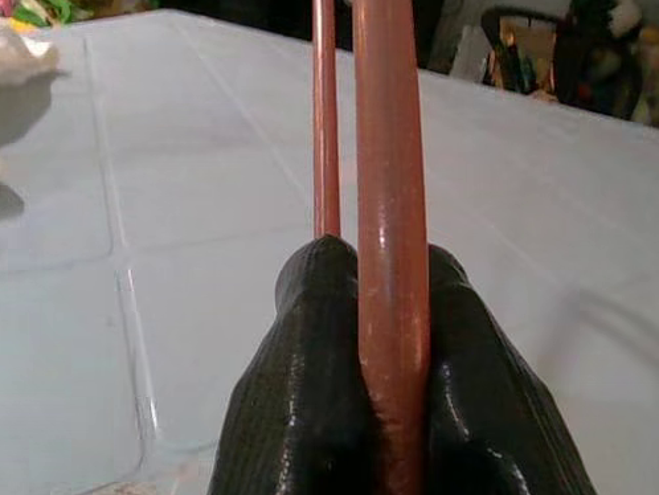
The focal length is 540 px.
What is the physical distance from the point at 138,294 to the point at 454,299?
183 mm

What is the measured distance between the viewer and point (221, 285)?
0.242m

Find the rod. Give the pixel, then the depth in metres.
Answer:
[388,197], 0.068 metres

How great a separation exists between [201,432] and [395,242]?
0.136 m

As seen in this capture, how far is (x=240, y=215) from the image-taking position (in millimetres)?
298

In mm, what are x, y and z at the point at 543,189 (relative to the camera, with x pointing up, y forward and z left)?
(46, 427, -169)

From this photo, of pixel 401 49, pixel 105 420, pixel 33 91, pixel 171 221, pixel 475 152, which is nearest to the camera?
pixel 401 49

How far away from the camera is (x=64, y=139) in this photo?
1.098 ft

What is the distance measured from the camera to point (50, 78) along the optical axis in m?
0.424

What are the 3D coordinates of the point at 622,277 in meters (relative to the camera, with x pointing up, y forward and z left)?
(-0.018, 0.330, -0.179)

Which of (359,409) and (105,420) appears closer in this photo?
(359,409)

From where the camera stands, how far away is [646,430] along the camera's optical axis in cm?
22.1

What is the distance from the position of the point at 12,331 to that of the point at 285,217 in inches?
5.92

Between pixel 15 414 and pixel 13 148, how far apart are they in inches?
7.88

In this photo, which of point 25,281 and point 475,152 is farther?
point 475,152

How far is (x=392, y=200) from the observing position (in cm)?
6.8

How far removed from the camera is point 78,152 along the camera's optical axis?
325 millimetres

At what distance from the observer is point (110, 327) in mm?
206
